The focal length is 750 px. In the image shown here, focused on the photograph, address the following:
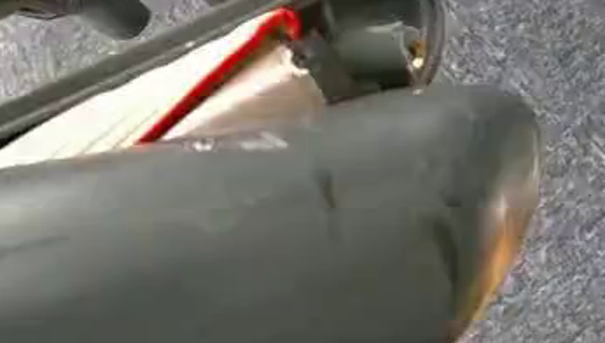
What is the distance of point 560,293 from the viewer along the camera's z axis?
581 mm

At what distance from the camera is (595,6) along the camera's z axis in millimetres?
659

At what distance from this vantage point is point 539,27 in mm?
678

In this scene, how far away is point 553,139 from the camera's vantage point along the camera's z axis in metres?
0.632

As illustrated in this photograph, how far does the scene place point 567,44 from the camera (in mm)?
659
